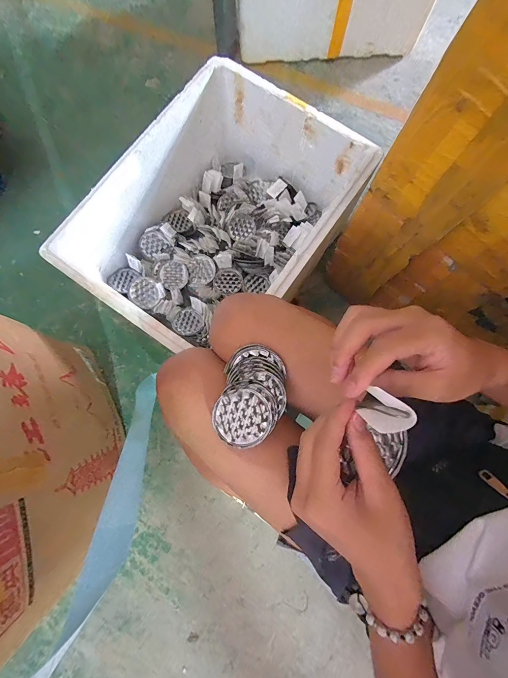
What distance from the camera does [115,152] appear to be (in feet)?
3.34

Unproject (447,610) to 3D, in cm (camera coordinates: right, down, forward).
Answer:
(18.5, 26.0, 30.1)

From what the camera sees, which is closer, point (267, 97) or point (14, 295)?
point (267, 97)

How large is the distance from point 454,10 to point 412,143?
1233 millimetres

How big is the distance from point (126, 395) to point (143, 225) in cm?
44.3

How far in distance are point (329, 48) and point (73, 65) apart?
0.84 meters

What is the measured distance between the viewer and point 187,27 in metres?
1.11

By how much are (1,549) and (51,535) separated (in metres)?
0.15

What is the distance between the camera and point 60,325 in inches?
34.59

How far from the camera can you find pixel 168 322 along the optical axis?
78.8cm

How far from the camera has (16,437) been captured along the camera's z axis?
41.7 centimetres

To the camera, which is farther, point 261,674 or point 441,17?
point 441,17

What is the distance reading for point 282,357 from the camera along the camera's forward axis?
0.43 meters

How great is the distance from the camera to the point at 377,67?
1.06 metres

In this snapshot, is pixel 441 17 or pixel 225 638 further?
pixel 441 17

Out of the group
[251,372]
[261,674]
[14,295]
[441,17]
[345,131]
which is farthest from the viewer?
[441,17]

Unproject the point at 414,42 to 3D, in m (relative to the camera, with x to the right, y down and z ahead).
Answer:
(0.525, -0.967, 1.023)

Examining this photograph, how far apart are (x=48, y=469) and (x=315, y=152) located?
2.668 ft

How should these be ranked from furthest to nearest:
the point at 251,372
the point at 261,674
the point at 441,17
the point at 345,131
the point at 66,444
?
the point at 441,17, the point at 261,674, the point at 345,131, the point at 66,444, the point at 251,372

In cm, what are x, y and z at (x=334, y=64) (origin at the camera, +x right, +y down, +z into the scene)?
(27.0, -91.6, 104.5)

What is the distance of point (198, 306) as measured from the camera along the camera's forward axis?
780 mm

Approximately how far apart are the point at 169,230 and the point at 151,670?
104.0 centimetres

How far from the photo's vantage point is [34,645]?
73.0 cm
